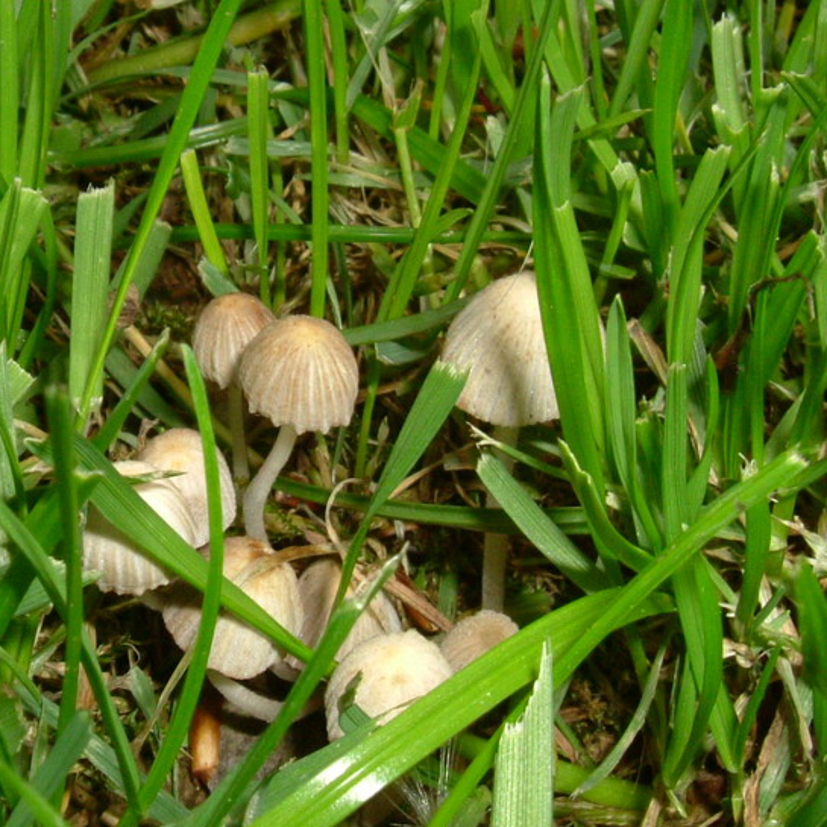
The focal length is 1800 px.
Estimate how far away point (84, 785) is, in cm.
20.5
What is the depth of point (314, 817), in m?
0.17
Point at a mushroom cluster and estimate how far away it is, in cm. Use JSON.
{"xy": [298, 405], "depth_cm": 20.1}
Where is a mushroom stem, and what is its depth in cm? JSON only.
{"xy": [496, 539], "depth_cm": 21.2}
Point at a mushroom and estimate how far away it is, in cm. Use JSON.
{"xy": [501, 383], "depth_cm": 20.3}
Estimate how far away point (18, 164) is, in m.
0.21
